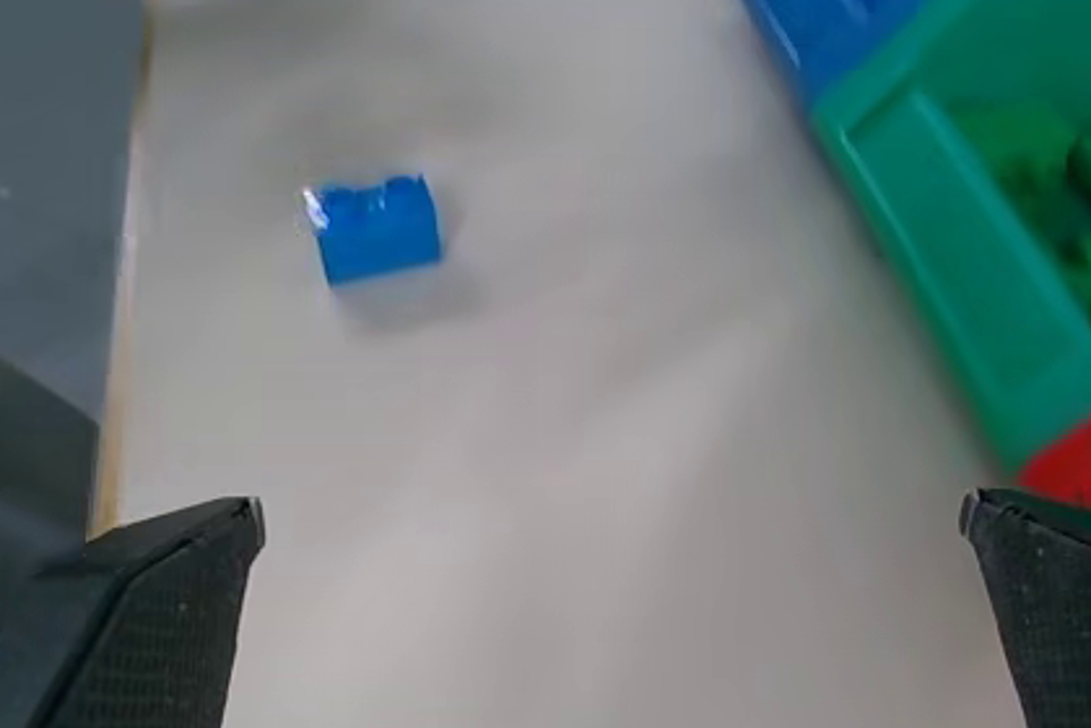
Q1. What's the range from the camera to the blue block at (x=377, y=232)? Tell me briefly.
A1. About 0.264 meters.

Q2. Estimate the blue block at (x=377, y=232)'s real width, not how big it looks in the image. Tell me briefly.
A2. 0.033 meters, roughly.

